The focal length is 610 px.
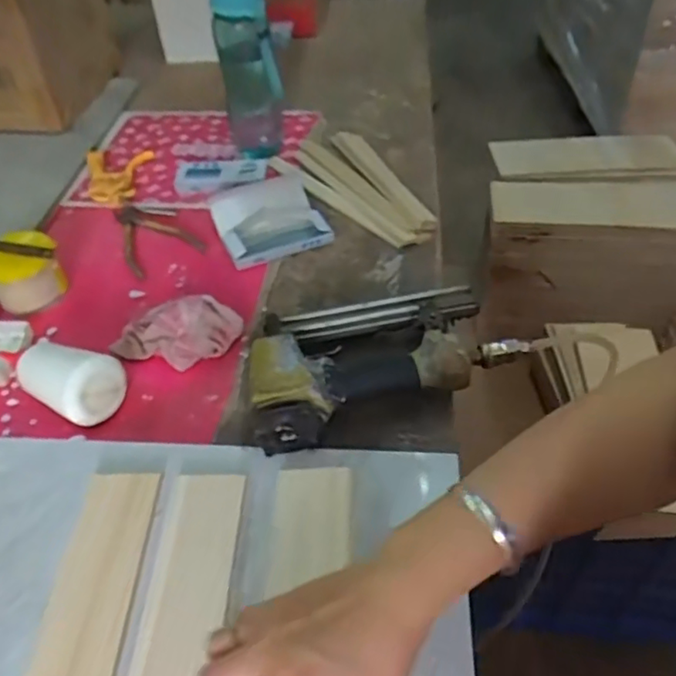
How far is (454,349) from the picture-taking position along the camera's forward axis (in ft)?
1.737

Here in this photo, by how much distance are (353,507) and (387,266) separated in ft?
1.126

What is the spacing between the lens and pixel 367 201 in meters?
0.792

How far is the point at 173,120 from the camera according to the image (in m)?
1.003

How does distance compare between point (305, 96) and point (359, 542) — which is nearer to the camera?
point (359, 542)

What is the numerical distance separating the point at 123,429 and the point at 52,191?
0.448 metres

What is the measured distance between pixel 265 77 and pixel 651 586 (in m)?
0.937

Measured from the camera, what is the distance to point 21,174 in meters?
0.883

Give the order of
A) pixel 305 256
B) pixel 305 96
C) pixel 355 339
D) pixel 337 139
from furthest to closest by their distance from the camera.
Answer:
pixel 305 96, pixel 337 139, pixel 305 256, pixel 355 339

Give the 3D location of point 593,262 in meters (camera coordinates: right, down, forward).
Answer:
(0.360, -0.106, 0.867)

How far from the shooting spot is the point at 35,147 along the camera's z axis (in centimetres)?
92.2

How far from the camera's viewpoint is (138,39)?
1178 mm

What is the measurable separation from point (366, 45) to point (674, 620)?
1.209 meters

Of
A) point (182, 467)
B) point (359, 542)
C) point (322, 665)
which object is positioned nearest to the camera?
point (322, 665)

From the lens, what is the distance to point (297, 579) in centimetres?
41.6

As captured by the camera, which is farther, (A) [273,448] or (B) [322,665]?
(A) [273,448]

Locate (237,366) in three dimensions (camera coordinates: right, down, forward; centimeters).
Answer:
(-10.1, 2.9, 61.6)

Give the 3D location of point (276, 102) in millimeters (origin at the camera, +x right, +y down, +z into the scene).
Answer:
(-86, -332, 866)

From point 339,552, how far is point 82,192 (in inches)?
26.13

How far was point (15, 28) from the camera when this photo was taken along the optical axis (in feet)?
2.742

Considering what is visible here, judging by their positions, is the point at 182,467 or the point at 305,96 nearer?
the point at 182,467

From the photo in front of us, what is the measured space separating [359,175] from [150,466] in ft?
1.623

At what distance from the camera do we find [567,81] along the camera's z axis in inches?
97.27
